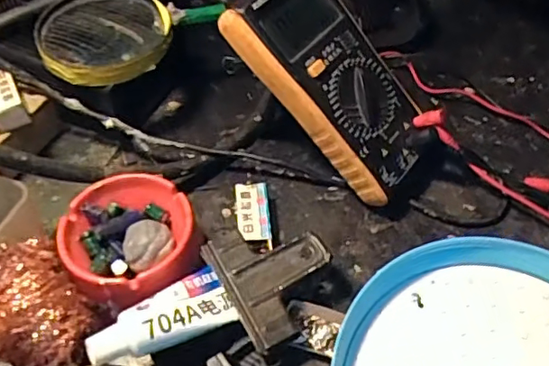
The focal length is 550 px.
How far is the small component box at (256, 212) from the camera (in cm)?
38.0
